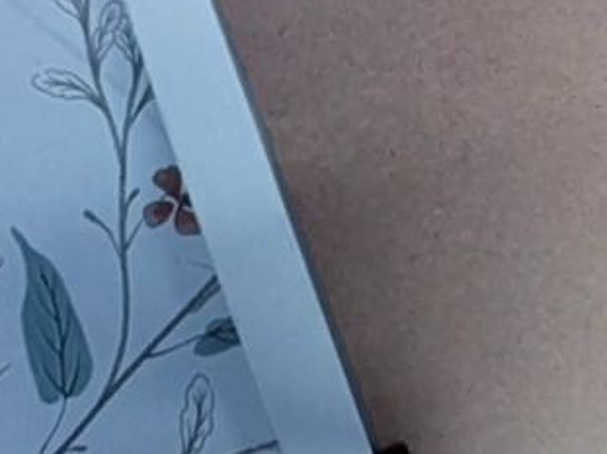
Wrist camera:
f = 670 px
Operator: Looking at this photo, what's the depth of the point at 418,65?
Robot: Approximately 12.4cm.
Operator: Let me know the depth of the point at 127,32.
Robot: That's 13.0cm.
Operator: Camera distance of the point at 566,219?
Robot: That's 12.6cm.
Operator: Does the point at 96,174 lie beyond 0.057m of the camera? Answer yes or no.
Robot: yes
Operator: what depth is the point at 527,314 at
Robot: Looks like 12.4cm.
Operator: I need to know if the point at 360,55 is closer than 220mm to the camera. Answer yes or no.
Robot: yes
